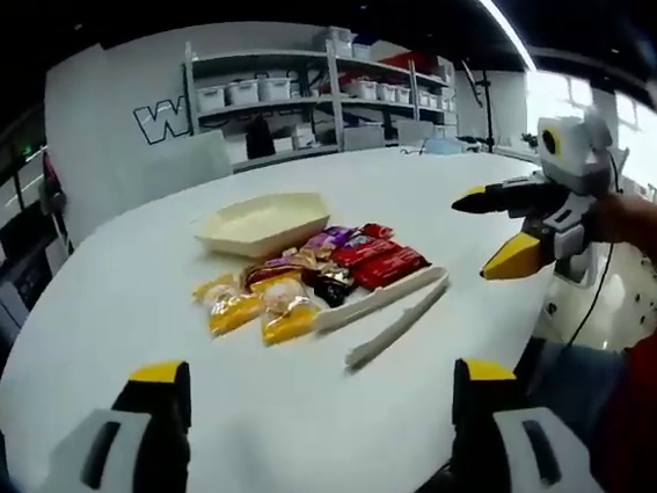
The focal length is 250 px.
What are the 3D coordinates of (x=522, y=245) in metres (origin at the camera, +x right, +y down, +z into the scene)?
(0.134, -0.002, 0.130)

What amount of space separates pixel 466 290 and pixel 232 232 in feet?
1.18

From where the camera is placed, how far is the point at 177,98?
1.89 m

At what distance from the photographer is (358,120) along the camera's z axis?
3.22m

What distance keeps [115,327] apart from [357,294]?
0.28 m

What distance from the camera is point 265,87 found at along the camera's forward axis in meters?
1.94

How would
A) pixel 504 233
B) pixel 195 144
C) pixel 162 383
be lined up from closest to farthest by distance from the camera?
pixel 162 383, pixel 504 233, pixel 195 144

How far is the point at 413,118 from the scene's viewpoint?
11.424ft

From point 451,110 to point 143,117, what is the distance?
4.80 metres

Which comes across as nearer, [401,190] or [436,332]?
[436,332]

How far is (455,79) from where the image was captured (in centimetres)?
380.0

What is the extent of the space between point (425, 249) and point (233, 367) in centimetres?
25.3

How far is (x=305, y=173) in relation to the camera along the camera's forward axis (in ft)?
2.76

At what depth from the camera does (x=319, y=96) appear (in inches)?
93.88

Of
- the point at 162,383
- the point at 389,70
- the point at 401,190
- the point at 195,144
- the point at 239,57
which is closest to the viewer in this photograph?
the point at 162,383

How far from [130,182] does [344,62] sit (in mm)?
2780

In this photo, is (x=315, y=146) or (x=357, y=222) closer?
(x=357, y=222)

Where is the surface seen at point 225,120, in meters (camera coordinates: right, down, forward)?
(-1.126, -1.418, 2.281)

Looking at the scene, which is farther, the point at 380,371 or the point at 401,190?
the point at 401,190

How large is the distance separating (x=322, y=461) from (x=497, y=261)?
0.17m

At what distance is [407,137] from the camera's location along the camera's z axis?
253.1cm

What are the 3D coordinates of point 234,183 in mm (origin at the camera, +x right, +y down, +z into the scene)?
(-348, -237, 846)

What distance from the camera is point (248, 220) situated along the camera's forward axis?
433 millimetres
